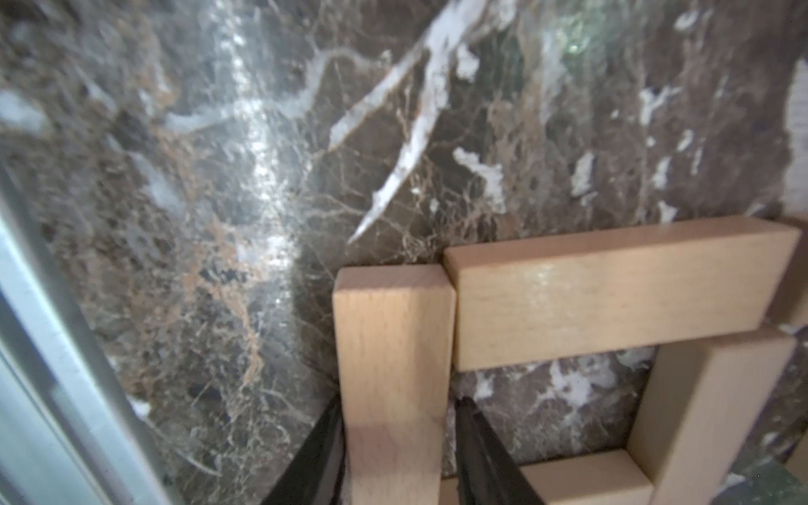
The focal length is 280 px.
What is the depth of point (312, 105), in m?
0.064
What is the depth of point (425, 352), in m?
0.073
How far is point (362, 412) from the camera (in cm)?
8.0
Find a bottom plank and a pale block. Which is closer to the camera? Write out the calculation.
Bottom plank: pixel (599, 479), depth ≈ 11.2 cm
Pale block: pixel (394, 304), depth ≈ 6.8 cm
Depths: 6.8 < 11.2
Closer to the camera: pale block
